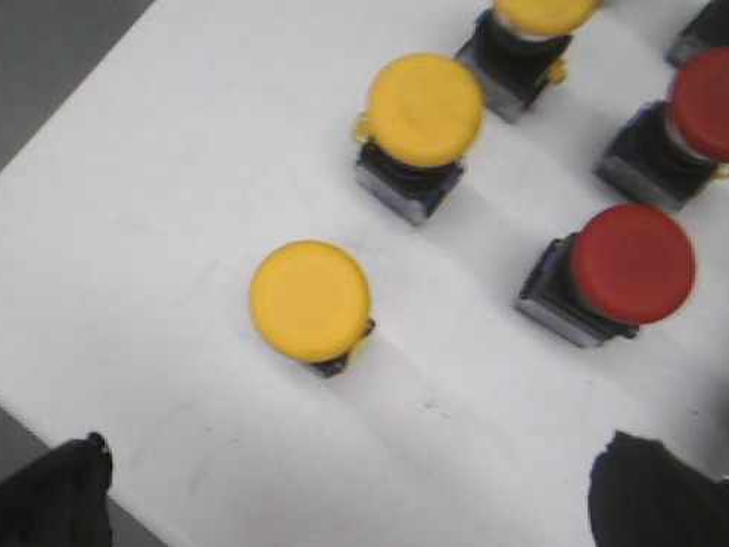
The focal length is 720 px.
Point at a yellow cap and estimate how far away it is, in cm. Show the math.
Location: (308, 295)
Endpoints: (310, 241), (310, 361)
Apparent span = 361 − 241 = 120 px
Actual span ≈ 3.8 cm
Depth = focal length × actual span ÷ apparent span = 720 × 3.8 ÷ 120 = 22.8 cm
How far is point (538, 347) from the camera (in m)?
0.296
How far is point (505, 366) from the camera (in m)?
0.294
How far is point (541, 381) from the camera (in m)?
0.294
